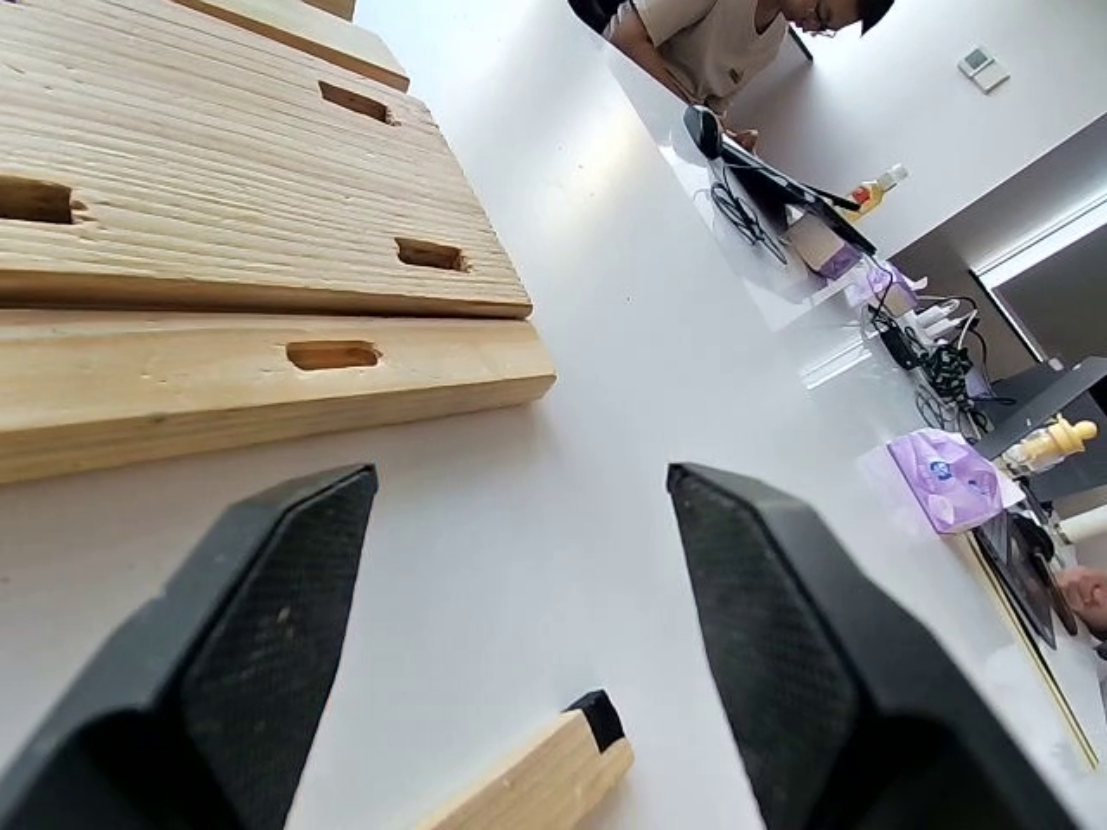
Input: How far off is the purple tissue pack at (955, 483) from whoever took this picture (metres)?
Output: 0.587
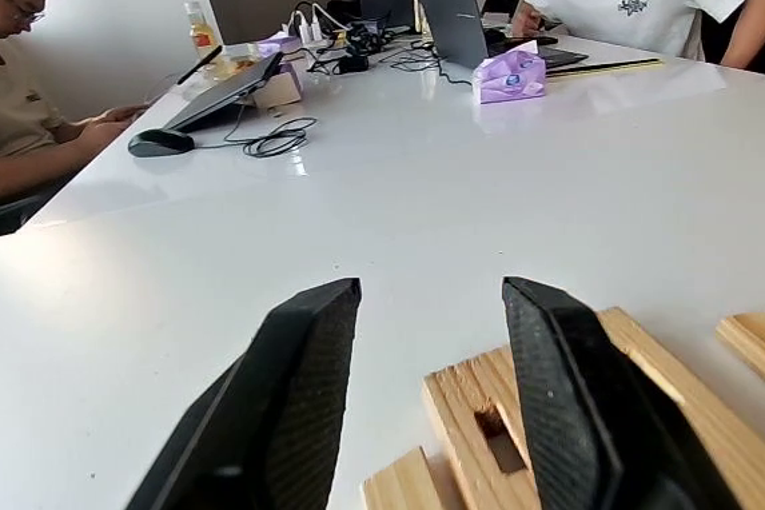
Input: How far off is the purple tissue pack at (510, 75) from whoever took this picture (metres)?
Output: 0.703
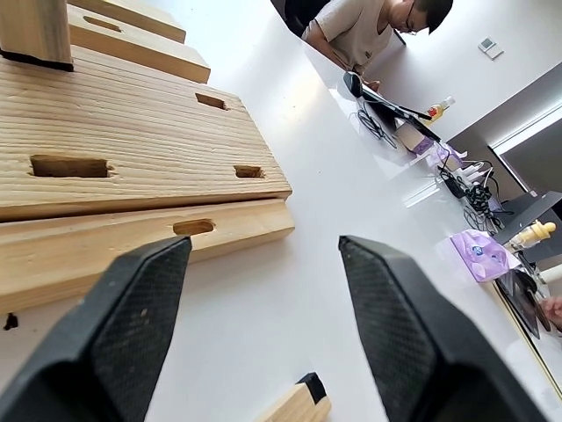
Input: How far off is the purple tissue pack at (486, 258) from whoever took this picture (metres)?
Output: 0.591
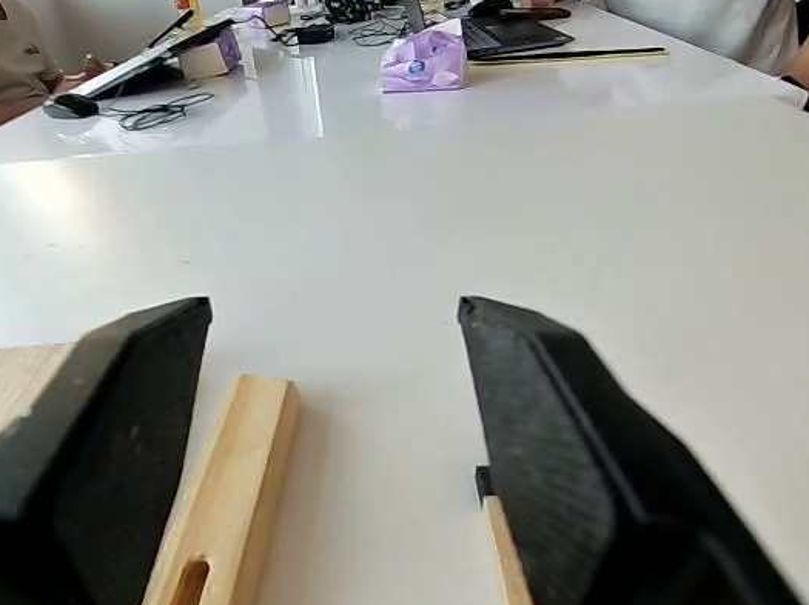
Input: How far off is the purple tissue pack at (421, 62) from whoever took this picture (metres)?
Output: 0.660
